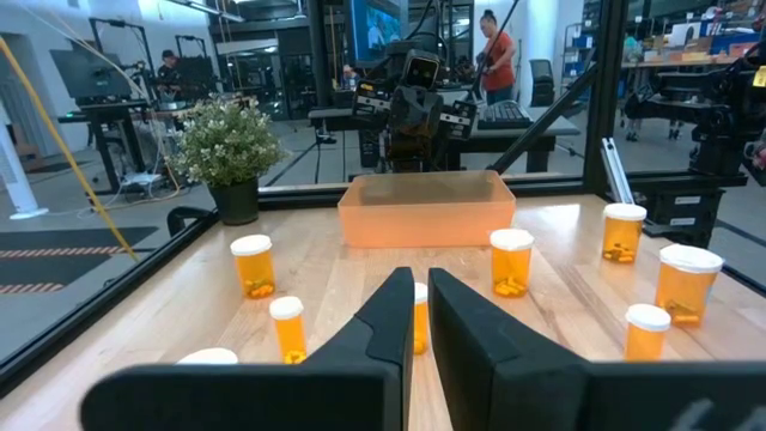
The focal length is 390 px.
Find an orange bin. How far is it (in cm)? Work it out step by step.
Location: (437, 208)
Edges: (339, 211), (515, 207)
Span in the image = sqrt((515 - 339)**2 + (211 - 207)**2) = 176 px
True span ~ 23.9 cm
Distance from the camera = focal length * true span / span in the image = 390 * 23.9 / 176 = 53.0 cm
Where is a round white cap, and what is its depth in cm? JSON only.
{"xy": [648, 316], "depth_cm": 28.3}
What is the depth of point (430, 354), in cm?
35.0
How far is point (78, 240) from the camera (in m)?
2.974
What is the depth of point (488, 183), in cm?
67.4
